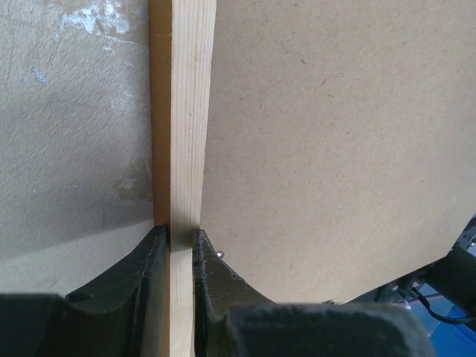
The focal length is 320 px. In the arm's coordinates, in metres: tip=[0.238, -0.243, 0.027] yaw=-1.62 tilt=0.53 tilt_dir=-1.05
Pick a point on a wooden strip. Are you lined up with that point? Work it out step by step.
Wooden strip: at (184, 219)
Going straight down, the gripper lands at: (168, 217)
Gap right in the image ≈ -0.001 m
Gap up in the image ≈ 0.012 m
Image right, in the arm's axes = (cos(yaw), sin(yaw)) = (cos(-1.62), sin(-1.62)) = (-0.049, -0.999)
Image up, in the arm's axes = (-sin(yaw), cos(yaw)) = (0.999, -0.049)
Move = gap right × image right + gap up × image up = -0.001 × (-0.049, -0.999) + 0.012 × (0.999, -0.049) = (0.012, 0.000) m
New position = tip + move = (0.238, -0.243) + (0.012, 0.000) = (0.250, -0.243) m
Length of the move = √(0.012² + 0.000²) = 0.012 m
Lined up (within 0.02 m)? 0.012 < 0.02, so yes
